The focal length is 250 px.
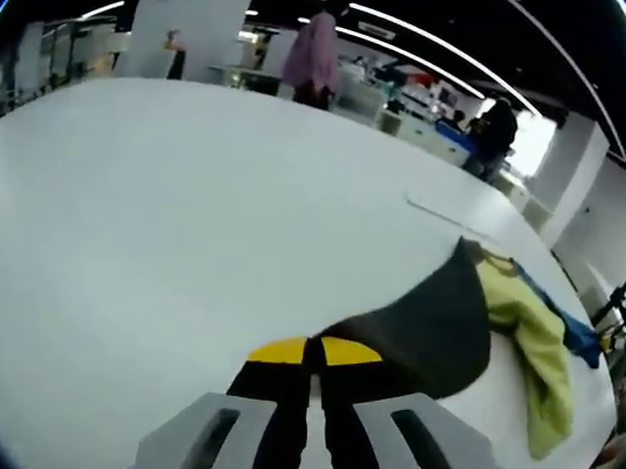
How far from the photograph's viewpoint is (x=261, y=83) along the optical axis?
2.214 meters

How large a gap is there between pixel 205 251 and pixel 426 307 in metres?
0.223

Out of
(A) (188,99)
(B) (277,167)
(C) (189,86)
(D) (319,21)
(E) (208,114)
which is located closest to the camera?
(B) (277,167)

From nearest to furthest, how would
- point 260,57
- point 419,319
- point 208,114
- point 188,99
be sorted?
point 419,319 → point 208,114 → point 188,99 → point 260,57

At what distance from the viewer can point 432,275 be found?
27.9 cm

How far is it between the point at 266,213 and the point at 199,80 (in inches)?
98.83

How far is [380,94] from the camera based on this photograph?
6.025 ft

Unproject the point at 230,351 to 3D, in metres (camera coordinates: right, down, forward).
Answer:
(-0.057, 0.081, 0.150)

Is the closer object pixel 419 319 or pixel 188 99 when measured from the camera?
pixel 419 319

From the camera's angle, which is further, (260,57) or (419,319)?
(260,57)

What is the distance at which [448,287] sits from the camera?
0.255m

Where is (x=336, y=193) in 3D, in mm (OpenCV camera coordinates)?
(36, -62, 369)

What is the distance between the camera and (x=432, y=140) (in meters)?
2.043

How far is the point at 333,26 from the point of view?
121.8 centimetres

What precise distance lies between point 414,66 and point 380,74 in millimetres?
893

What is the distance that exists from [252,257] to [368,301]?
11.7 cm

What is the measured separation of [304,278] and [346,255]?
6.3 cm

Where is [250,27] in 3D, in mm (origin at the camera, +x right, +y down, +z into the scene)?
(-1295, -4316, 3629)

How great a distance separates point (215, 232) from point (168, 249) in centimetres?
5.2

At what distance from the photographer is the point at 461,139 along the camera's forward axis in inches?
84.68

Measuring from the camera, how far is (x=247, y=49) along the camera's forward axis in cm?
176.8

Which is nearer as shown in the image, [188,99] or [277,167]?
[277,167]

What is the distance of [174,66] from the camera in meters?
1.589
